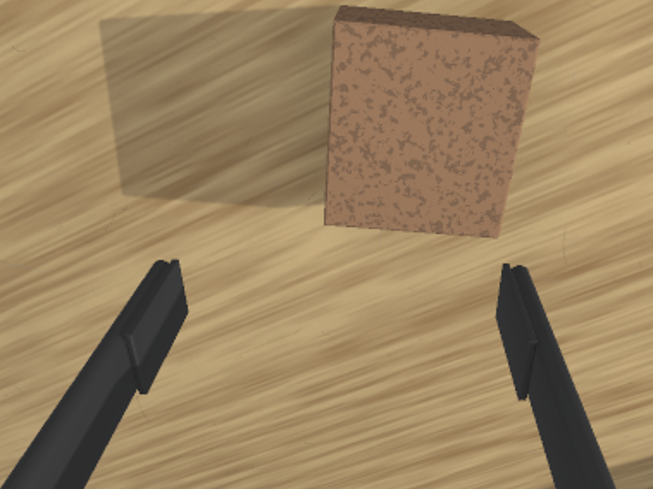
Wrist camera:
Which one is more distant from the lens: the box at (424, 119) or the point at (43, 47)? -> The point at (43, 47).
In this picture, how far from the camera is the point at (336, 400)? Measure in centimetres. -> About 29.0 centimetres.
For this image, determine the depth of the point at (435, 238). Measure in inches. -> About 9.5 inches.
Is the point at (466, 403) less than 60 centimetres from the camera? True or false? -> True.
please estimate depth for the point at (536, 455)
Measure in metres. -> About 0.299 metres.
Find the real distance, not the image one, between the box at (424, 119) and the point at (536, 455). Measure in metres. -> About 0.213 metres.
